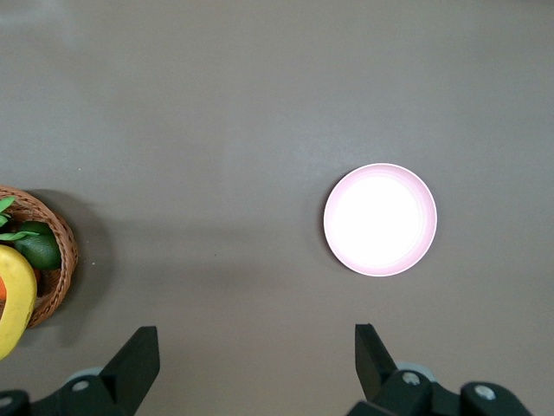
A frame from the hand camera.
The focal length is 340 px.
Tell me the distance from the viewpoint to the surface at (483, 217). Reply in plain English.
Answer:
The estimated depth of the surface at (483, 217) from the camera is 60.2 cm.
Tell me the distance from the viewpoint to the surface at (170, 357). Reply in plain English.
Answer:
The range from the camera to the surface at (170, 357) is 62.0 cm.
Could you work out the distance between the surface at (191, 39) and the surface at (483, 217)? Reply in plain English.
Answer:
A string stretched from the surface at (191, 39) to the surface at (483, 217) would measure 60.9 cm.
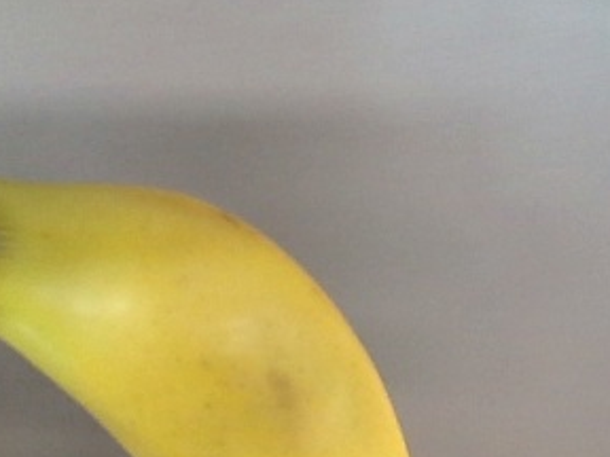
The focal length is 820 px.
Tell me the distance from the viewpoint to the surface at (32, 132). Reply in plain English.
Answer:
The estimated depth of the surface at (32, 132) from the camera is 36.3 cm.
Tell me the distance from the viewpoint to the surface at (172, 295). Reply in plain English.
Answer:
The range from the camera to the surface at (172, 295) is 10.9 cm.
Could you work out the distance between the surface at (32, 132) and the surface at (62, 64)? Reply in plain English.
Answer:
A string stretched from the surface at (32, 132) to the surface at (62, 64) would measure 3.2 cm.
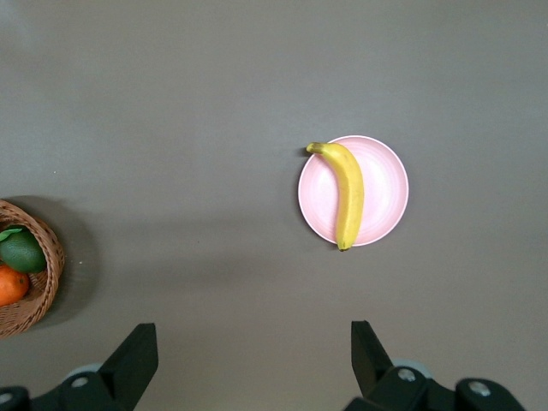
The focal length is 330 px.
Tell me the distance from the viewpoint to the surface at (40, 75). Reply in plain English.
Answer:
The estimated depth of the surface at (40, 75) from the camera is 57.7 cm.
Tell me the distance from the viewpoint to the surface at (86, 176). Reply in plain English.
Answer:
The range from the camera to the surface at (86, 176) is 59.7 cm.
Could you work out the distance between the surface at (86, 176) and the surface at (329, 190)? Reply in plain English.
Answer:
A string stretched from the surface at (86, 176) to the surface at (329, 190) would measure 44.2 cm.
